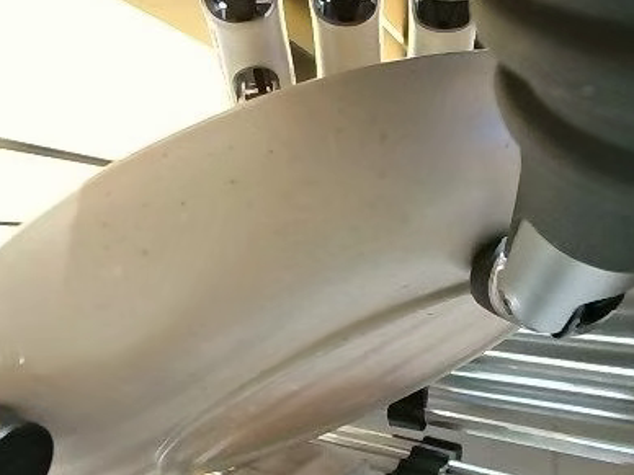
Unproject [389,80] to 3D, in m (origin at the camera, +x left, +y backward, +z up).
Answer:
(-0.013, -0.090, 0.028)

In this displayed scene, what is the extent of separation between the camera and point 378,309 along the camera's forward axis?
0.10 meters

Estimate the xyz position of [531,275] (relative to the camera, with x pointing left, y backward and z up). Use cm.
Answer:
(-3.8, -8.8, -0.7)

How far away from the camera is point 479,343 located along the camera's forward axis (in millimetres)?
179

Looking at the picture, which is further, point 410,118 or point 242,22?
point 242,22

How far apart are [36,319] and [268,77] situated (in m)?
0.08

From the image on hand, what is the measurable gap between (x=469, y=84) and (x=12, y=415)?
0.12 metres

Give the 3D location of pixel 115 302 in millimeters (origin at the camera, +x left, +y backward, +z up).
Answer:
(38, -104, -12)

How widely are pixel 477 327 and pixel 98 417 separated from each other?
0.11 metres

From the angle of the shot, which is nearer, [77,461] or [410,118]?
[410,118]

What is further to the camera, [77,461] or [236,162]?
[77,461]

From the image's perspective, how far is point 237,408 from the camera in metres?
0.15

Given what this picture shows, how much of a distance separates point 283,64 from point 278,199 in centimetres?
6.9

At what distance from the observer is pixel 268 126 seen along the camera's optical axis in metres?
0.09

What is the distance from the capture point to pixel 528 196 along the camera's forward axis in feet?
0.25

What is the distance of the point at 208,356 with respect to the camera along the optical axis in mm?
108

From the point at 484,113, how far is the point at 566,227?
0.097ft

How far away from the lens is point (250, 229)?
97 mm

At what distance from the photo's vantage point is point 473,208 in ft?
0.32

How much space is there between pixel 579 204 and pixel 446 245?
3.7 centimetres

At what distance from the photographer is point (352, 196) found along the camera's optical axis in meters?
0.10
